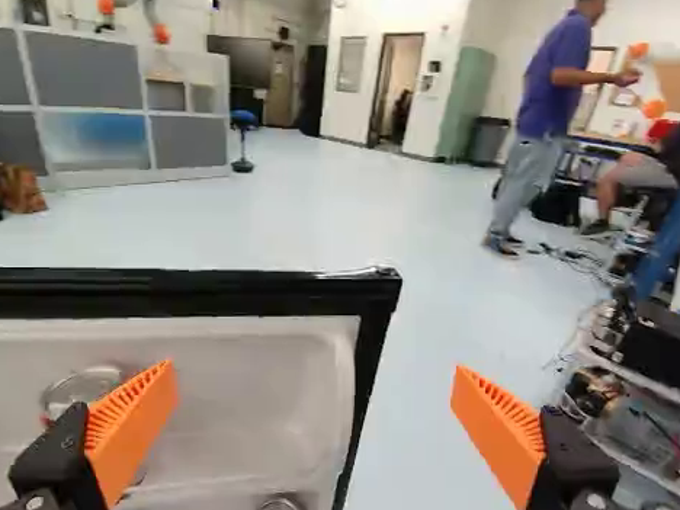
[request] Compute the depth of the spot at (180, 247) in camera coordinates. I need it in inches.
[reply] 88.3
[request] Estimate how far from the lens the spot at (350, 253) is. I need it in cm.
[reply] 247.0
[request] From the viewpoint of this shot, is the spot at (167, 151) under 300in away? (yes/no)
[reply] Yes.
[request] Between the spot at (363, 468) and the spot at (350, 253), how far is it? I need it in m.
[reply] 1.644
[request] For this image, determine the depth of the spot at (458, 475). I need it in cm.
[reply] 96.8
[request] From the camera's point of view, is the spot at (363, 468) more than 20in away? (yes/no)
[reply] Yes.
